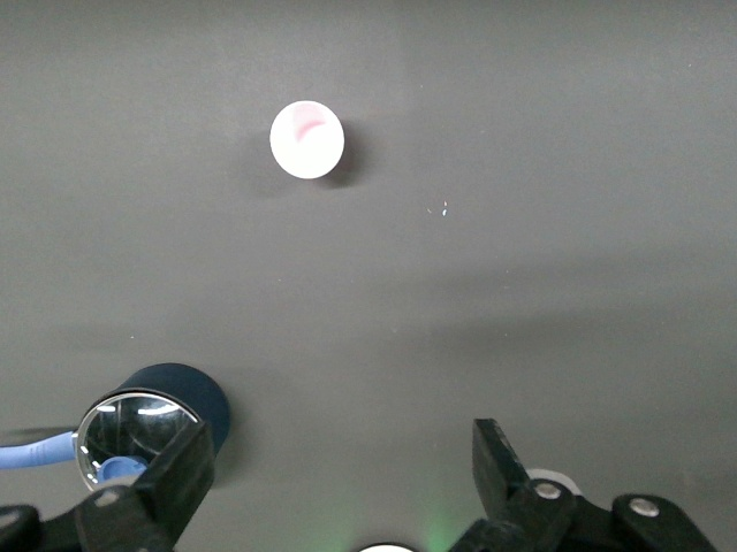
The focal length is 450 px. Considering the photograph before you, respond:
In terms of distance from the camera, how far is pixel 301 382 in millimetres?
614

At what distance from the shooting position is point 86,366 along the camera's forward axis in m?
0.612

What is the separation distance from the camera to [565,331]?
0.591 m

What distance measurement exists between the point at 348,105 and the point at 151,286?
343mm

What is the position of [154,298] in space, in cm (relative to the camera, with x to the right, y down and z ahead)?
(-28.7, 2.3, 58.6)

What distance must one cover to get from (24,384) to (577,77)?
2.706ft

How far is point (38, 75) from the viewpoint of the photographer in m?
0.517

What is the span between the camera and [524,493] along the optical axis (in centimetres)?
10.6

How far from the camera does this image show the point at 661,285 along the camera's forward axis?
1.877 ft

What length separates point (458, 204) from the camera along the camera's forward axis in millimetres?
549

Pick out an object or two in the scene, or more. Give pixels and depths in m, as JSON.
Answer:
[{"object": "dark blue round container", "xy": [196, 390], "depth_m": 0.583}, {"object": "pink cup", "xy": [308, 140], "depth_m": 0.492}]

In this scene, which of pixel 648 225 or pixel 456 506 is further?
pixel 456 506

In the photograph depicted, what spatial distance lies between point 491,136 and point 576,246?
17.7 cm

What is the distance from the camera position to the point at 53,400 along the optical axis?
62.6 cm

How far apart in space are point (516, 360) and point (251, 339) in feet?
1.175

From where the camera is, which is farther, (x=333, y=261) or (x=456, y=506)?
(x=456, y=506)

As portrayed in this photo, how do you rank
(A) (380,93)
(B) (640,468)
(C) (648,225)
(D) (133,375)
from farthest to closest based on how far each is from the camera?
(B) (640,468) > (D) (133,375) > (C) (648,225) > (A) (380,93)

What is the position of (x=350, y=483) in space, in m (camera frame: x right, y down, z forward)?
(-0.032, 0.299, 0.655)
